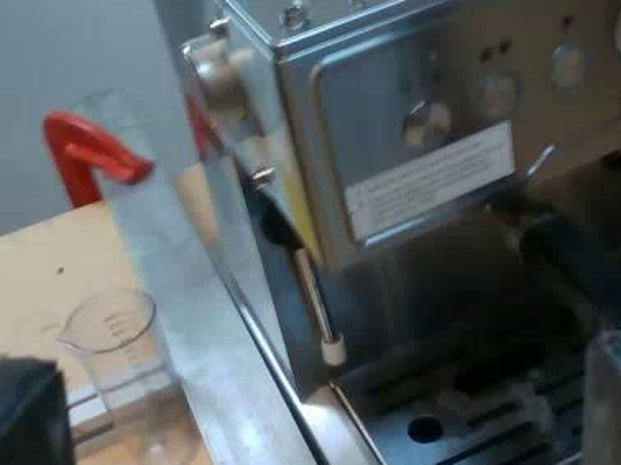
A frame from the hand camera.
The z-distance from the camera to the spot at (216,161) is 0.545 meters.
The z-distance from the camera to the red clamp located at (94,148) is 0.803 meters.
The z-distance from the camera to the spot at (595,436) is 0.116 meters.
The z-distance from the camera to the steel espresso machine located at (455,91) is 0.359 meters.
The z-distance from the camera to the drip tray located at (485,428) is 0.525 meters.
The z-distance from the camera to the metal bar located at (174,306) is 0.658 meters.
